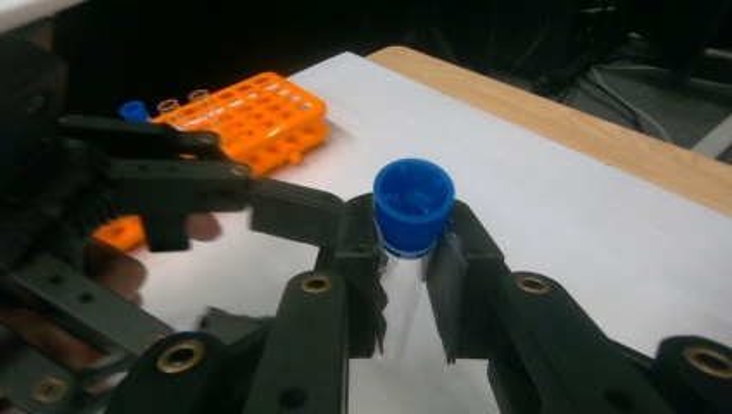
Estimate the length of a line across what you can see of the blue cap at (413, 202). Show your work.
Physical size: about 2.3 cm
Edge pixels: (413, 159), (413, 256)
Apparent size = 256 - 159 = 97 px
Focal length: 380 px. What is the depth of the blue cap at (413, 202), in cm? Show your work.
Depth = focal length * physical size / apparent size = 380 * 2.3 / 97 = 9.0 cm
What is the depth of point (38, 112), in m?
0.120
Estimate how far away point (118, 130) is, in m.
0.141
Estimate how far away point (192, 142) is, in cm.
15.1
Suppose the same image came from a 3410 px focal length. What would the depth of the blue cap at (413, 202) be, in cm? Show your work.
Depth = focal length * physical size / apparent size = 3410 * 2.3 / 97 = 80.9 cm
